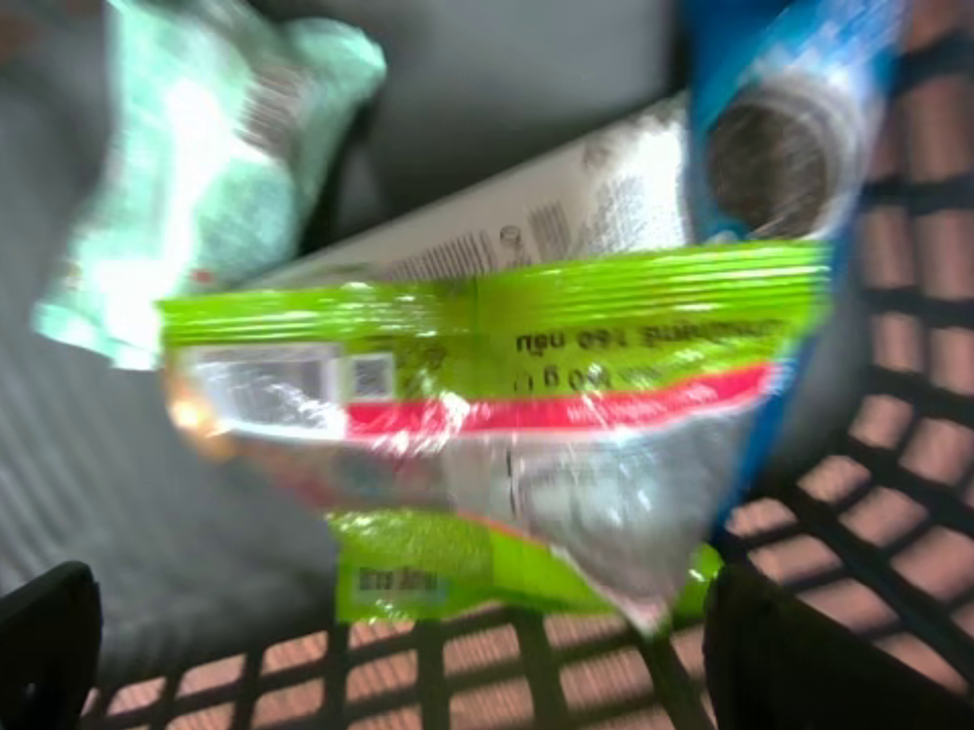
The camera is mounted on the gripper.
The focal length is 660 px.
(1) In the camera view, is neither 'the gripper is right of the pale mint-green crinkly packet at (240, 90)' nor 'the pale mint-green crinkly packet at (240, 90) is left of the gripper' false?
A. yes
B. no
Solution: A. yes
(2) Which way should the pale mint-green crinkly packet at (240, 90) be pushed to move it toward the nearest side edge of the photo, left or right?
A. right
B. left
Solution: B. left
